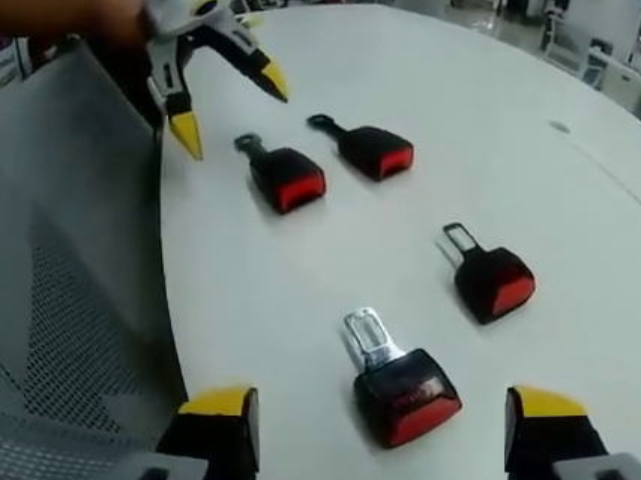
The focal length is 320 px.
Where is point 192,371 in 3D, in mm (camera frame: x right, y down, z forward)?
(-90, 87, 193)

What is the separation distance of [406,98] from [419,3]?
1.47 meters

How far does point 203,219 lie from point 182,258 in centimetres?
4.9

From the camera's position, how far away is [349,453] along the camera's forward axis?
154 millimetres

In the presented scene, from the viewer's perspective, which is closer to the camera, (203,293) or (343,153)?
(203,293)

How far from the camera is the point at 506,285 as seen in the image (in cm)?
19.5

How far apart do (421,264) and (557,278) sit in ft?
0.45

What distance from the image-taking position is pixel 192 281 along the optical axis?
245 millimetres

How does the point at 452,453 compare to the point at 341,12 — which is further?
the point at 341,12

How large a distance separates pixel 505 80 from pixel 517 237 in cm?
60.2

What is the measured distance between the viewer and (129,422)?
5.78 inches

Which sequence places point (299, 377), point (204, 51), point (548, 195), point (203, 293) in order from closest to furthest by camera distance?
point (299, 377) < point (203, 293) < point (548, 195) < point (204, 51)

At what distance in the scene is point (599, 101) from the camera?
2.302 feet

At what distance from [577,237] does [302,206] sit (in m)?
0.30

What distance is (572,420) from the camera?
2.32 inches

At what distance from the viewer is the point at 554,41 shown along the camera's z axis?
92.41 inches

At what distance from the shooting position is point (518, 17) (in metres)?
2.87

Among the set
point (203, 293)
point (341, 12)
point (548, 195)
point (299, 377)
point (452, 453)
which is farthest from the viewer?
point (341, 12)

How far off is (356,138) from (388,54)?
519 mm

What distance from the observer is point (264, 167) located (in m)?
0.30

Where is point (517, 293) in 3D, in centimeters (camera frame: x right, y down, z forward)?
(14.2, 3.8, 19.9)

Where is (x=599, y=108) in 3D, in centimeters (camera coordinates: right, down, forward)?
(83.6, -43.7, 64.0)

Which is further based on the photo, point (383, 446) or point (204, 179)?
point (204, 179)
